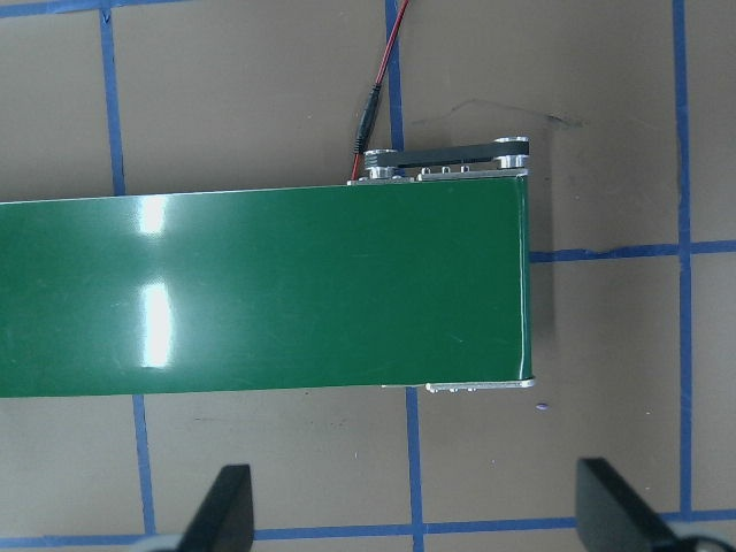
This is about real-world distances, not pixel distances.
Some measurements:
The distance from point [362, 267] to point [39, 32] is 0.35 meters.
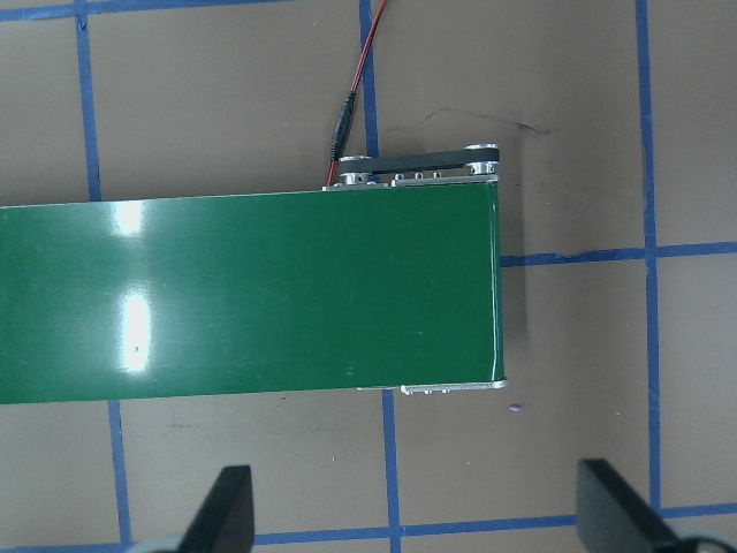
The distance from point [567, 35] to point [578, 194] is 0.14 meters.
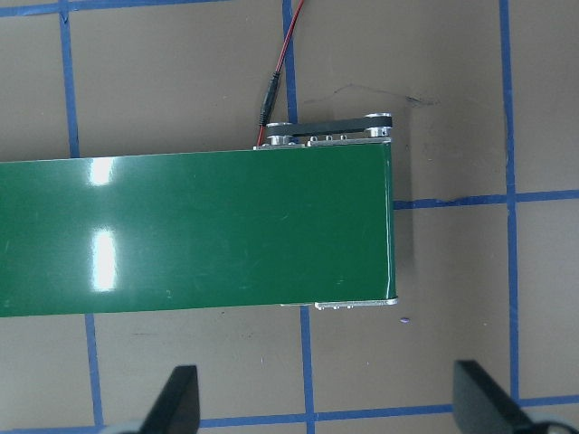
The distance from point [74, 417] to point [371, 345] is 0.35 meters.
